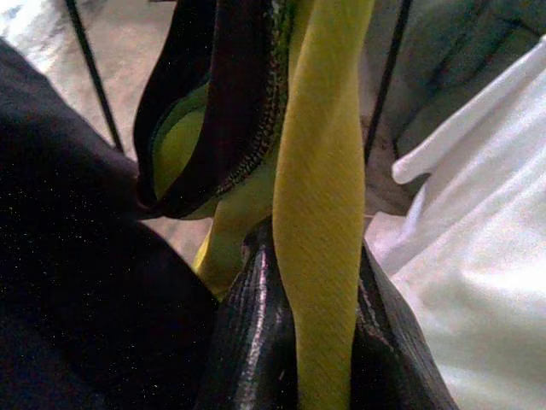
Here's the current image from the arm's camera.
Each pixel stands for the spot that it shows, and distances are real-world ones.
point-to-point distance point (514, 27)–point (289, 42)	0.56 m
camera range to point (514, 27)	0.47 m
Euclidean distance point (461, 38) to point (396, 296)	0.64 m
